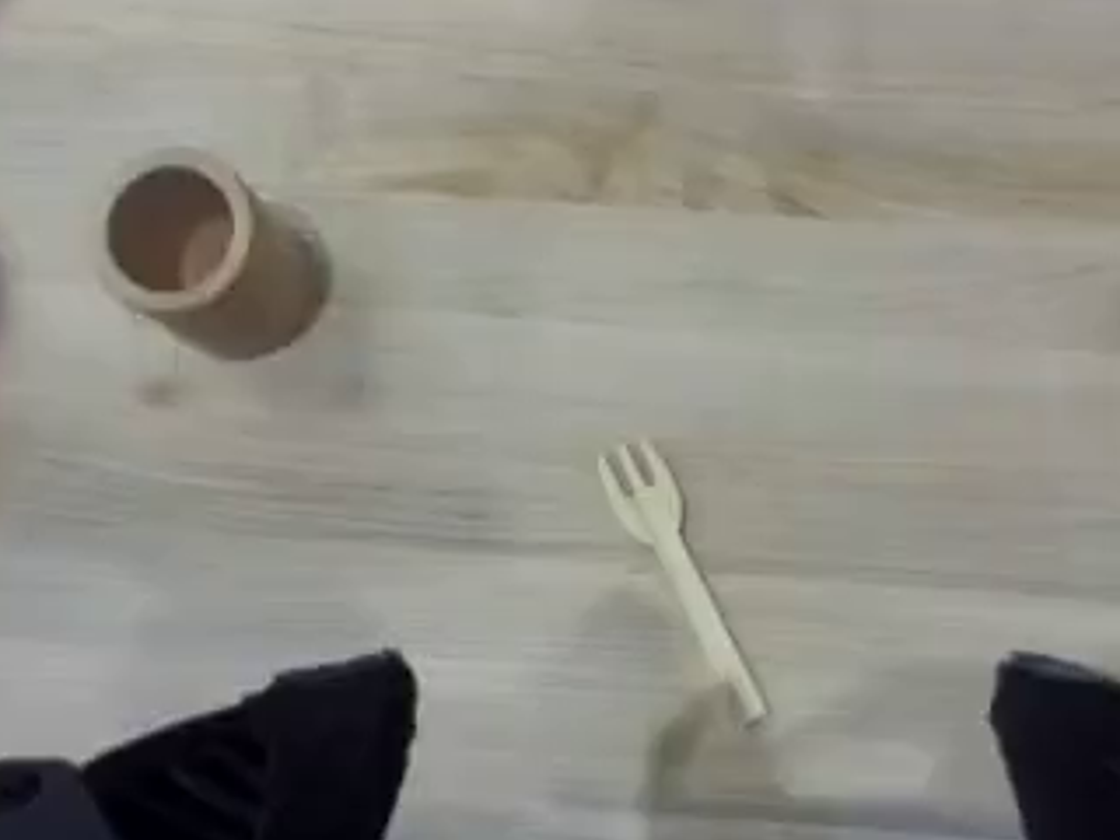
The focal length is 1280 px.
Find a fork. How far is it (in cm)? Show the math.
Position in the image: (631, 470)
Opposite edges: (619, 445), (758, 724)
Span in pixels = √((758 - 619)² + (724 - 445)²) = 312 px
Physical span ≈ 11.4 cm
Depth = focal length × physical span / span in pixels = 1280 × 11.4 / 312 = 46.8 cm
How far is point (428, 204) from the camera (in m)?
0.49
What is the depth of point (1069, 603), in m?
0.46
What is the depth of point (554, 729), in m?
0.47
